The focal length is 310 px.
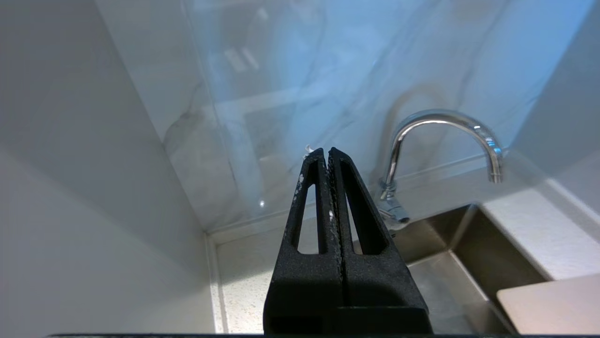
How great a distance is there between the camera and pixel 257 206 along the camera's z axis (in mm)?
682

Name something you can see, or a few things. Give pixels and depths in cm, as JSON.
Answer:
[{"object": "faucet", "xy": [441, 119], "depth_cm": 49.9}]

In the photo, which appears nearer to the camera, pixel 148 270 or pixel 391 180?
pixel 148 270

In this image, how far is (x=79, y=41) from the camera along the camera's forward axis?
309 millimetres

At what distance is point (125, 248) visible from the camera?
0.330 metres

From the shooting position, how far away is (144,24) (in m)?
0.382

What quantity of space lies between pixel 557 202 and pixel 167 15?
0.909 metres

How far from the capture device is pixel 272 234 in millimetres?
736

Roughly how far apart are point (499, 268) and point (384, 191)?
0.370 m

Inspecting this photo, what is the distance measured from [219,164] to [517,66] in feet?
2.101

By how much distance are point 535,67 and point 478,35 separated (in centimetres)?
21.7

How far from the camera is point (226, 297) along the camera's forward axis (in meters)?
0.627

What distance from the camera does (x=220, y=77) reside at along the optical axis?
0.455 meters

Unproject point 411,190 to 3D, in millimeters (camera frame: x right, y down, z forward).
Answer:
(297, 47, 807)

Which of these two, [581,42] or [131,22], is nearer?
[131,22]

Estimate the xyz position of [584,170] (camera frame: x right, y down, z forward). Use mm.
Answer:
(638, -4, 675)

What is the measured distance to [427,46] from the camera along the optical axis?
1.708 feet

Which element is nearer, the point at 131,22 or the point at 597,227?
the point at 131,22
